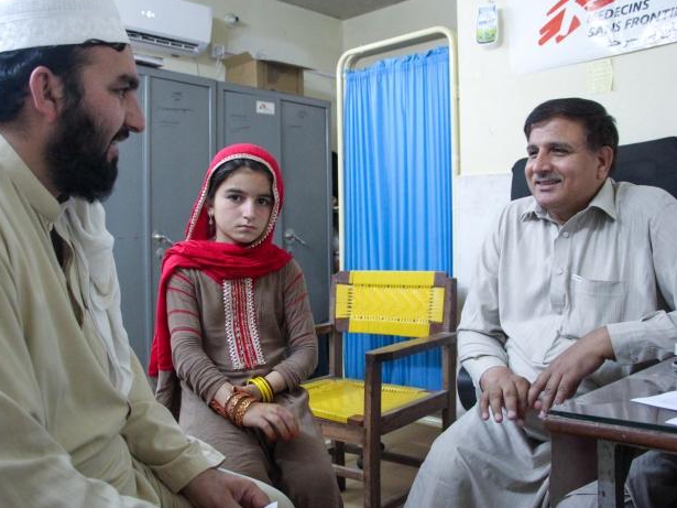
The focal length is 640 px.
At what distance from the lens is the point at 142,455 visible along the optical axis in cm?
116

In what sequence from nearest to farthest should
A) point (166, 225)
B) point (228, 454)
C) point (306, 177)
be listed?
point (228, 454) → point (166, 225) → point (306, 177)

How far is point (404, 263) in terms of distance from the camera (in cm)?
306

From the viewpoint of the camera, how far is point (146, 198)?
3496 millimetres

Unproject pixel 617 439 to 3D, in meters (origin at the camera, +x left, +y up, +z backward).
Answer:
(-0.38, -0.25, -0.89)

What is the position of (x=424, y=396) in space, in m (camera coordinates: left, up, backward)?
(-0.31, -0.51, -2.34)

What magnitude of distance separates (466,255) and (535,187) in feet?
3.08

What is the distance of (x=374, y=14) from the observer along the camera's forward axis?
5.42 m

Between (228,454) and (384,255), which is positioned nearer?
(228,454)

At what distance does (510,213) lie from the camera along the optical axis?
6.32ft

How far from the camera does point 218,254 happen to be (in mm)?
1742

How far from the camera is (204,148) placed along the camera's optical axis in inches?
148

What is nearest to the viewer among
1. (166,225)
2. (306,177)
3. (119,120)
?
(119,120)

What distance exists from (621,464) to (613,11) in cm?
187

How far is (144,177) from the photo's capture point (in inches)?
137

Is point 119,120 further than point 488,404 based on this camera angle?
No

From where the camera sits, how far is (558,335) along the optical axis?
68.1 inches

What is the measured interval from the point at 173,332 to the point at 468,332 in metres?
0.83

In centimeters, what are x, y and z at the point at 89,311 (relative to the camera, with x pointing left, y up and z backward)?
(40, -9, -103)

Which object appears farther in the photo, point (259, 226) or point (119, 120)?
point (259, 226)

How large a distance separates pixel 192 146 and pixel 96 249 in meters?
2.73

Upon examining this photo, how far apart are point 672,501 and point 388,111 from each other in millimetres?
2204

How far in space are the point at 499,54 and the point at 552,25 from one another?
0.76 ft
